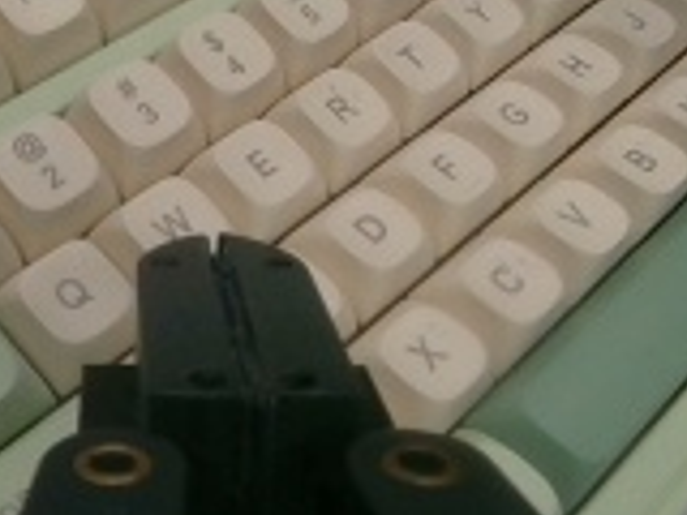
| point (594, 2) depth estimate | 0.199 m |
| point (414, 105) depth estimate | 0.165 m |
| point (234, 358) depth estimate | 0.079 m |
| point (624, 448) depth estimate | 0.146 m |
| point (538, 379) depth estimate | 0.142 m |
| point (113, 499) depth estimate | 0.064 m |
